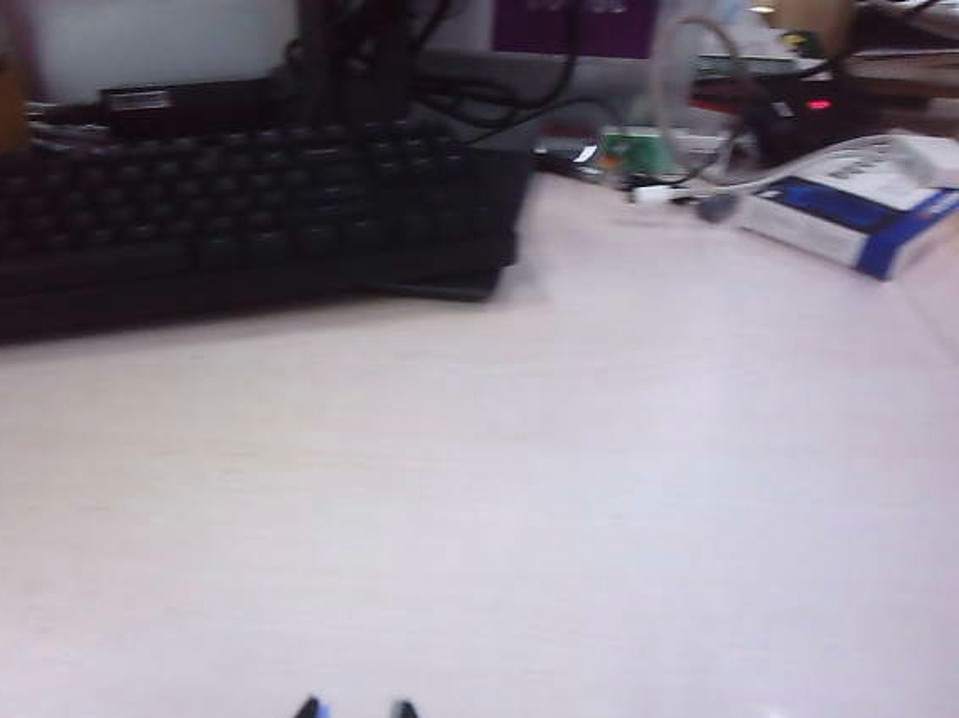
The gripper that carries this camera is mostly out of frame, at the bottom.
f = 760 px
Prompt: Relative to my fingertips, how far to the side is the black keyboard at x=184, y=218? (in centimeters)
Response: Left: 12.1 centimeters

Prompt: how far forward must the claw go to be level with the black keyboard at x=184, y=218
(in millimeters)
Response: 322 millimeters

